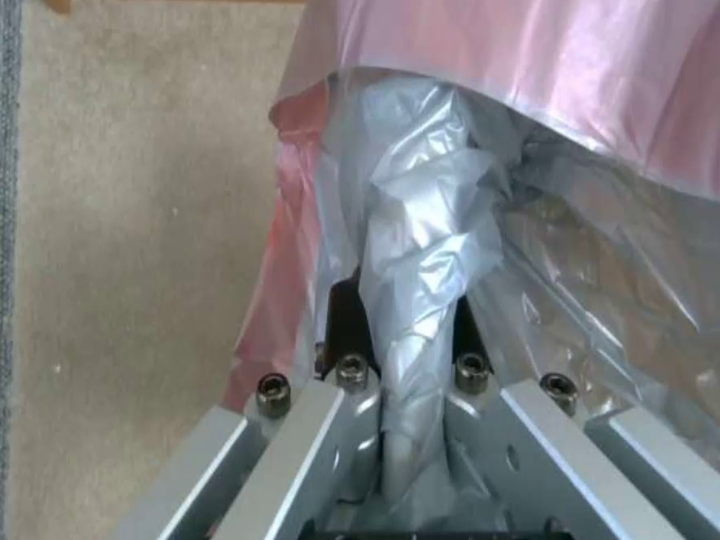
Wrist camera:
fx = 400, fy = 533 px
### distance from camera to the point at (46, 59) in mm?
378 mm

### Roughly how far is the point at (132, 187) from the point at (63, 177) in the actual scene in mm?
61 mm

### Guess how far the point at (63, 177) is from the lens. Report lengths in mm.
369 mm

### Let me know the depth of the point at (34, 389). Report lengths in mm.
338 mm

